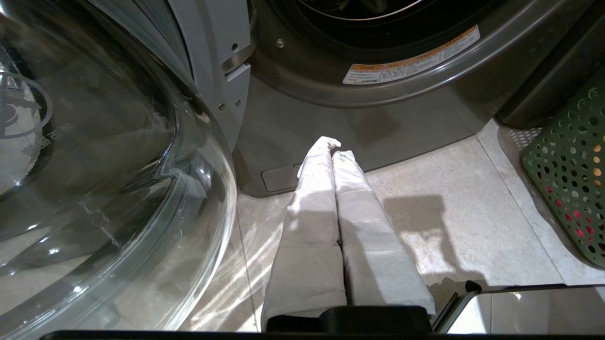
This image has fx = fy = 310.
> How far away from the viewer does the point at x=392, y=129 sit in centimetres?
63.1 cm
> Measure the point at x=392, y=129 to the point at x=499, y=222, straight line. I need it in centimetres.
36.9 cm
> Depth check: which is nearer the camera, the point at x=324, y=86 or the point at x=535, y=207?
the point at x=324, y=86
